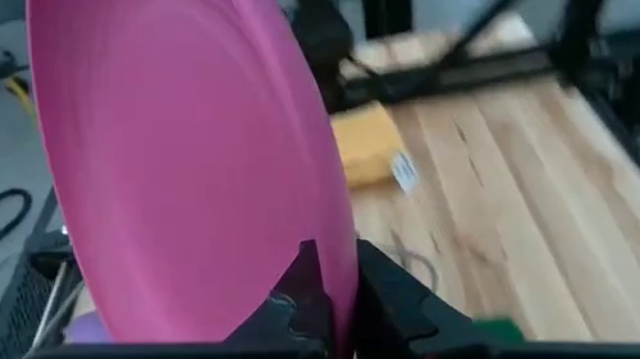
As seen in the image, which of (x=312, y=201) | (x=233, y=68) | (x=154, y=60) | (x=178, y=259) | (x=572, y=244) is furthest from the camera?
(x=572, y=244)

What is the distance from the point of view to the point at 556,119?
58.8cm

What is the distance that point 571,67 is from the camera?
2.059ft

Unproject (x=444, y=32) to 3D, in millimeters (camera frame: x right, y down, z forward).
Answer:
(226, -268, 772)

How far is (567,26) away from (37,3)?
641 mm

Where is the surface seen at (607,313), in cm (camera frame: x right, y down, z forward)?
(28.1, 13.2, 41.1)

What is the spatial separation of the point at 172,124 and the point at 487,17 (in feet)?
1.775

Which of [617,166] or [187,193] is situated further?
[617,166]

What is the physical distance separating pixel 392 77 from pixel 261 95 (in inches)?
23.47

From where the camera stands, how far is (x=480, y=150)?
57.7 centimetres

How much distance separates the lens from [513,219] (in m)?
0.498

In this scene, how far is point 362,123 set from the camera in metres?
0.604

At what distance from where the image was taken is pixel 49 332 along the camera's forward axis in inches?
19.49

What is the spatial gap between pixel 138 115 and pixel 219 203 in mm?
52

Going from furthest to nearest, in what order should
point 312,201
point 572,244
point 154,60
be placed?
point 572,244, point 154,60, point 312,201

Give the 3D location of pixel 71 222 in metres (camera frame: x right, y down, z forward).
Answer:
(-0.118, 0.021, 0.189)

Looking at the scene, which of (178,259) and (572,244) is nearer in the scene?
(178,259)

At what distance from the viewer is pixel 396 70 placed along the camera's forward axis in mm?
695

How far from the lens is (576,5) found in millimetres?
567

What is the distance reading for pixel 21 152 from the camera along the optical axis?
2.202 metres

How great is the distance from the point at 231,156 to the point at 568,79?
64.9 cm

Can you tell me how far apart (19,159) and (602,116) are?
256.9 centimetres

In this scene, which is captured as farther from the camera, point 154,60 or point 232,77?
point 154,60
